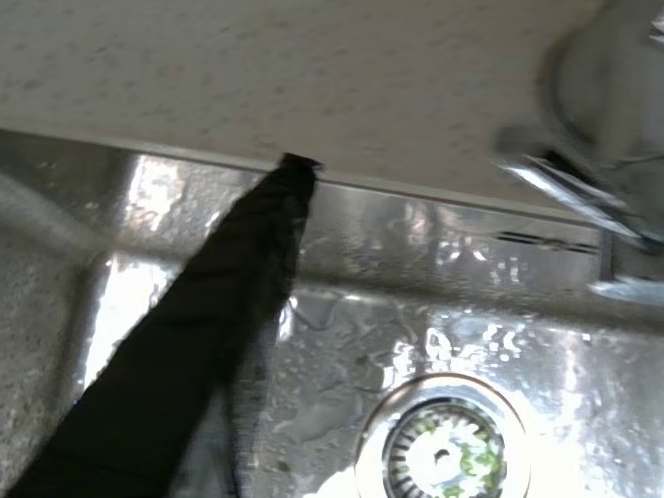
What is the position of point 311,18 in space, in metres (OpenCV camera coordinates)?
(-0.007, -0.094, 0.267)

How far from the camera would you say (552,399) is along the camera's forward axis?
17.40 inches

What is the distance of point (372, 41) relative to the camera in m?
0.265

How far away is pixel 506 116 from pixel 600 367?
0.261 m

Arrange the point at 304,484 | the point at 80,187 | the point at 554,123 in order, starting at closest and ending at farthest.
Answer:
the point at 554,123
the point at 80,187
the point at 304,484

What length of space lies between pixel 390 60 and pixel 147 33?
0.096 metres

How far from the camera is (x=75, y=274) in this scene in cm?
41.3

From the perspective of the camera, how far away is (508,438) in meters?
0.439

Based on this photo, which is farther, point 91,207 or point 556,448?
point 556,448

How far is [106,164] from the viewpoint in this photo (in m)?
0.286

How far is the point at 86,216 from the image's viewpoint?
0.368m

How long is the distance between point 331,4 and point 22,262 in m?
0.206

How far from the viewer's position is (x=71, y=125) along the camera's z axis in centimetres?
26.5

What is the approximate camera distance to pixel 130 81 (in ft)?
0.874

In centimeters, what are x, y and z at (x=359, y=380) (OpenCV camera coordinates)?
(2.0, 8.9, 44.4)

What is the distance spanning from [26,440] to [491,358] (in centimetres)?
28.5

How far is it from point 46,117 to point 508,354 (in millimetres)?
320

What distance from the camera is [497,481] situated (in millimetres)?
435

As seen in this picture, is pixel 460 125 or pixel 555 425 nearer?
pixel 460 125

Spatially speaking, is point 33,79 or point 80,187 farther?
point 80,187

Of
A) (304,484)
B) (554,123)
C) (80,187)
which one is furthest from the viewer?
(304,484)

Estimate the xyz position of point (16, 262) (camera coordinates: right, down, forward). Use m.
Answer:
(-0.153, 0.006, 0.347)

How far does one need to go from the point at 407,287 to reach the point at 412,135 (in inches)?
7.41
